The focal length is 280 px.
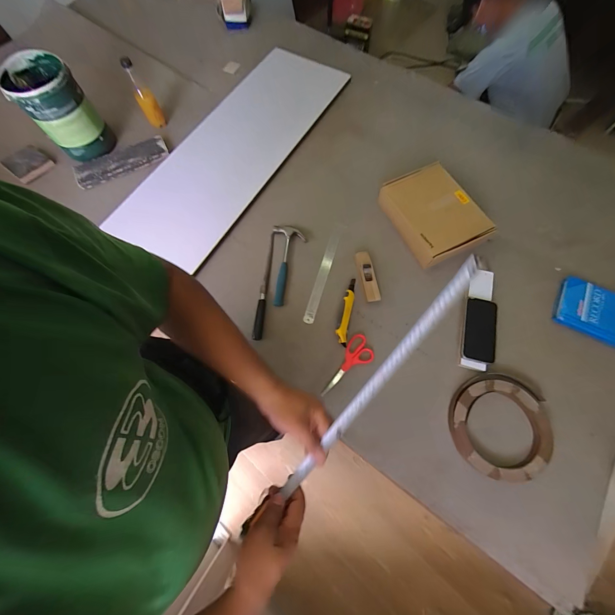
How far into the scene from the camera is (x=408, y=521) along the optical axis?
42.66 inches

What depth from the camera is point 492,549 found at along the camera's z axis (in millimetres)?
575

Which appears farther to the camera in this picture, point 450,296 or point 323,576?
point 323,576

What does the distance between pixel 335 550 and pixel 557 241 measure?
129.3cm

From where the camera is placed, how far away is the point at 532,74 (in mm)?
1144

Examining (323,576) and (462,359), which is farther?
(323,576)

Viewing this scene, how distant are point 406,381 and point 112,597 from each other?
0.667 m

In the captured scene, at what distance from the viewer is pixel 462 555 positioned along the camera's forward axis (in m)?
1.025

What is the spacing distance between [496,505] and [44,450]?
0.782 m

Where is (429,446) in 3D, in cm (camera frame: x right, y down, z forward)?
(28.7, 33.0, 65.5)

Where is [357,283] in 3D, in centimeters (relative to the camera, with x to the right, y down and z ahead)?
(13.6, -6.5, 76.1)

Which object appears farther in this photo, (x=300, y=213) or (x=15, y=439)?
(x=300, y=213)

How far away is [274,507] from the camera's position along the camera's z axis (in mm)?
398

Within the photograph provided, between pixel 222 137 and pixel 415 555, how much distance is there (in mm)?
1761

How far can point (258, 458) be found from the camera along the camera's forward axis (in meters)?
1.125

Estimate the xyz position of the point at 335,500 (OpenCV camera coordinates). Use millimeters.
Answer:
(112, 767, 1102)

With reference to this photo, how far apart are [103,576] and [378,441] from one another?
578 millimetres

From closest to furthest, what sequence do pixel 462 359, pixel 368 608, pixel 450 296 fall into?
pixel 450 296 → pixel 462 359 → pixel 368 608

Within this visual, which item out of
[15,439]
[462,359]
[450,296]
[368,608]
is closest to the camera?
[15,439]

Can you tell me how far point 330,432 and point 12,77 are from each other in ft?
4.194

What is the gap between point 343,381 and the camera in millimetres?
685

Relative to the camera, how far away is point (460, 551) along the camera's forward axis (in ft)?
3.361

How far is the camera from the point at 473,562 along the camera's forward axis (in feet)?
3.339
